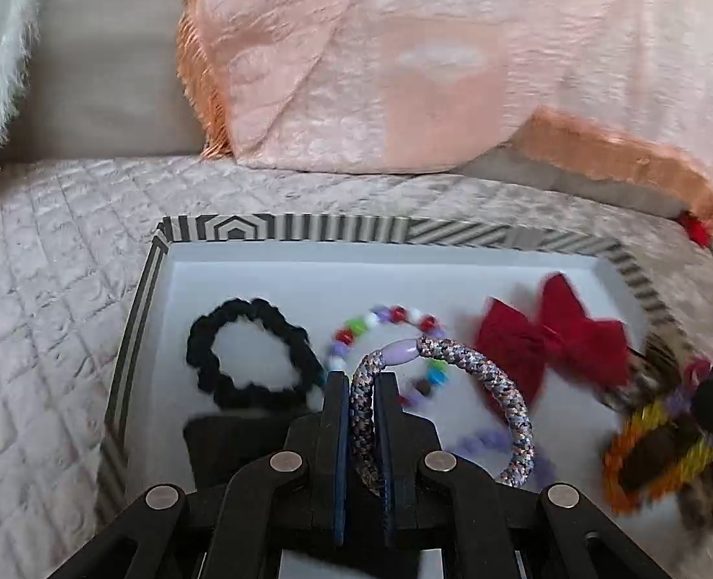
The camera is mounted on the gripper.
Q: how far is it the black scrunchie at <250, 353> to the white tray at <156, 282>
(a) 147 millimetres
(b) 97 millimetres
(c) 223 millimetres
(d) 64 millimetres
A: (d)
Q: I'm trying to tell which is farther from the camera, the peach blanket at <428, 29> or the black scrunchie at <250, 353>.
(a) the black scrunchie
(b) the peach blanket
A: (b)
Q: Please tell me the depth of the white tray at <156, 282> as seen from the camera.
(a) 194 millimetres
(b) 392 millimetres
(c) 96 millimetres
A: (a)
Q: Give me the depth of pixel <547, 331>.
(a) 446 millimetres
(b) 306 millimetres
(c) 144 millimetres
(d) 210 millimetres
A: (d)
Q: I want to know how far pixel <448, 194> is from the camera.
(a) 1227 millimetres
(b) 2349 millimetres
(c) 641 millimetres
(d) 335 millimetres
A: (d)
Q: Tell me how far into the scene the red bow at <555, 343> sits, measured from the camera.
(a) 207 millimetres
(b) 366 millimetres
A: (a)
